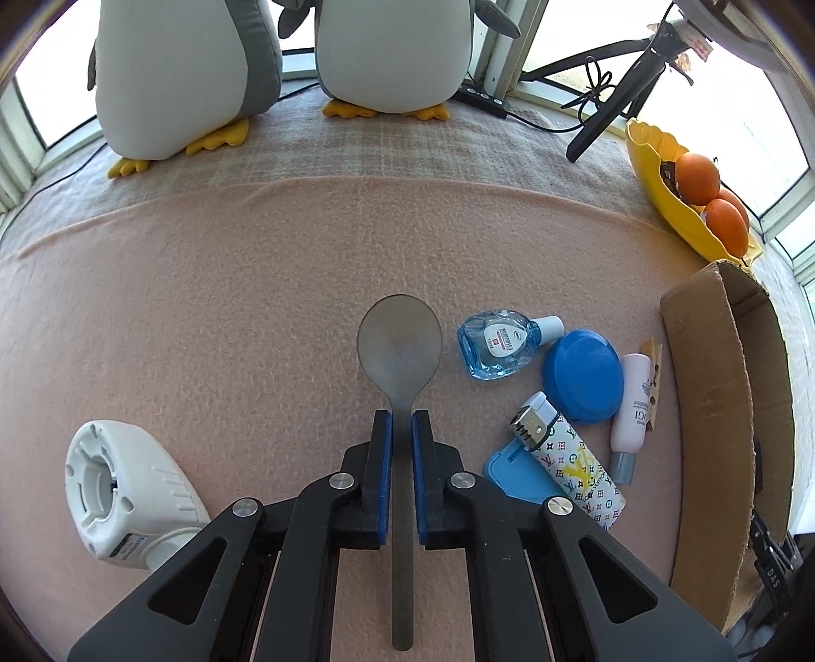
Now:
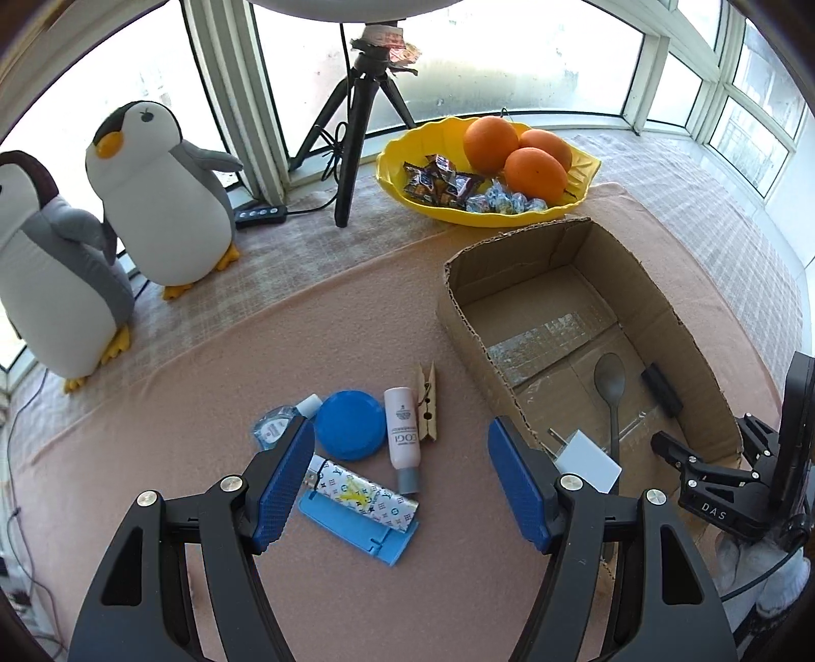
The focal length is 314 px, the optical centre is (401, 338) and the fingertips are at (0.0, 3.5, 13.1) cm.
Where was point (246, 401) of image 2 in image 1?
[442, 280]
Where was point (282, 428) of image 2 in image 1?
[518, 341]
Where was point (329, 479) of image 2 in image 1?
[559, 440]
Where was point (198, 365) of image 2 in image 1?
[368, 201]
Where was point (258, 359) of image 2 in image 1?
[475, 236]
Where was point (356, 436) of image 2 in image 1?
[599, 394]
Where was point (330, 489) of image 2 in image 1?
[556, 455]
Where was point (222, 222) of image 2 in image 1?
[458, 74]
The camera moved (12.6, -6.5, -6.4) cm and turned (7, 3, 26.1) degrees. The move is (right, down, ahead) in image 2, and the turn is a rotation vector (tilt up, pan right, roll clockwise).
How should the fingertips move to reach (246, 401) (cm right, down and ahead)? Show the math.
In image 1: (442, 280)
Lens distortion: too large to triangulate
Depth ~ 22.3 cm
Right of the camera ~ -12.3 cm
Down from the camera ~ 5.0 cm
Offset = (right, down, depth) - fingertips = (-12.3, 5.0, 22.3) - (0.0, 3.5, 13.1) = (-12.3, 1.5, 9.2) cm
Would closing now pinch that exact spot? no
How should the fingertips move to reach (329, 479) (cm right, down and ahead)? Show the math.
In image 1: (559, 440)
Lens distortion: too large to triangulate
Depth ~ 18.3 cm
Right of the camera ~ -4.6 cm
Down from the camera ~ 9.0 cm
Offset = (right, down, depth) - fingertips = (-4.6, 9.0, 18.3) - (0.0, 3.5, 13.1) = (-4.6, 5.5, 5.2) cm
Would closing now pinch that exact spot? no
